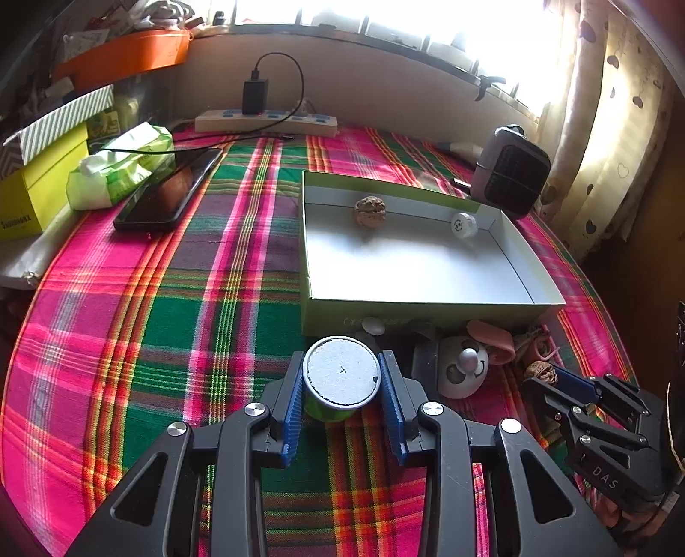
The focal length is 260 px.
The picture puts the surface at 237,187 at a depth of 9.6 in.
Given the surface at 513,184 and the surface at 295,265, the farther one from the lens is the surface at 513,184.
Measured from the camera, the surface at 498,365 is 6.7 in away.
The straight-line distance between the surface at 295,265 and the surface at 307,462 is 5.2 in.
